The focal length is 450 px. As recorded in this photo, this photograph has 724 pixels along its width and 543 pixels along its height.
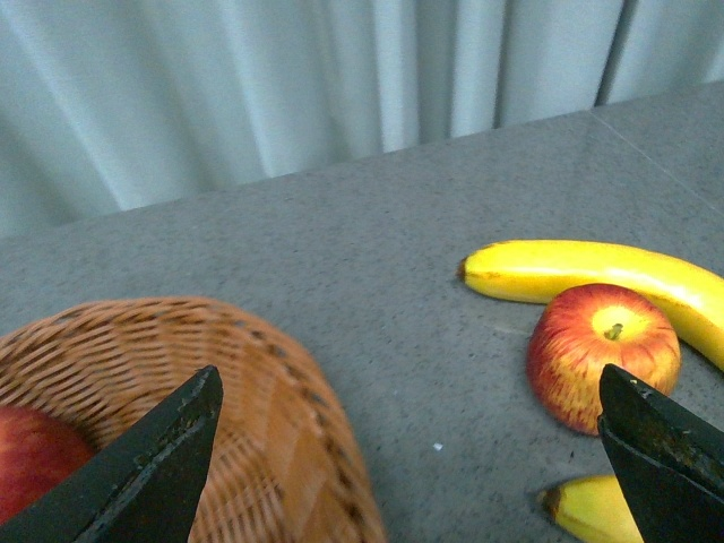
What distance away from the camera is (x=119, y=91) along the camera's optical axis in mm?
366

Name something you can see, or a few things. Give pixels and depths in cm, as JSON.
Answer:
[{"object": "loose apple", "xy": [602, 354], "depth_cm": 20.6}]

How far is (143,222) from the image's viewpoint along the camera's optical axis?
41.6 cm

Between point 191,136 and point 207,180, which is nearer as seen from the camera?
point 191,136

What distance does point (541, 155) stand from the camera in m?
0.433

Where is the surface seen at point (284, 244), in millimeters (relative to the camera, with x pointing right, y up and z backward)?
(-64, 28, -374)

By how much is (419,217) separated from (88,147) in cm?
28.4

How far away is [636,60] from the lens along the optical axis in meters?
0.464

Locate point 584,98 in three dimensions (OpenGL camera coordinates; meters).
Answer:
(0.237, 0.191, -0.477)

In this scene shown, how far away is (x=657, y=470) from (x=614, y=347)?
0.142m

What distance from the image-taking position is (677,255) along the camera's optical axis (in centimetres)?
32.6

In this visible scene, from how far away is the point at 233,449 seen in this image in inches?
9.39

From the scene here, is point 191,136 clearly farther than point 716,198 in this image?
Yes

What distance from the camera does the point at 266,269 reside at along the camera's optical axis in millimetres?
354

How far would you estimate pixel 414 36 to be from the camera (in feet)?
1.310

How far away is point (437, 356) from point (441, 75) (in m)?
0.301

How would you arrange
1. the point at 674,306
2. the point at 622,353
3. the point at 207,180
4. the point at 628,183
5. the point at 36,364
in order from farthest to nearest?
the point at 207,180 → the point at 628,183 → the point at 674,306 → the point at 36,364 → the point at 622,353

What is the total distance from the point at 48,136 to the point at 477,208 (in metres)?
0.379
